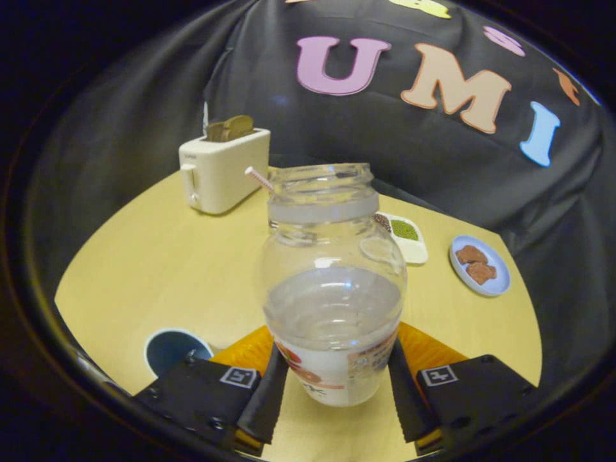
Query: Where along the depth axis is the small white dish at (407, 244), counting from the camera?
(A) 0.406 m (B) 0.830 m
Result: A
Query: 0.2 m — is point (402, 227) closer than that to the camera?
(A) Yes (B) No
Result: B
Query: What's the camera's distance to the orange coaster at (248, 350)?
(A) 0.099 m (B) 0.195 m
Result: A
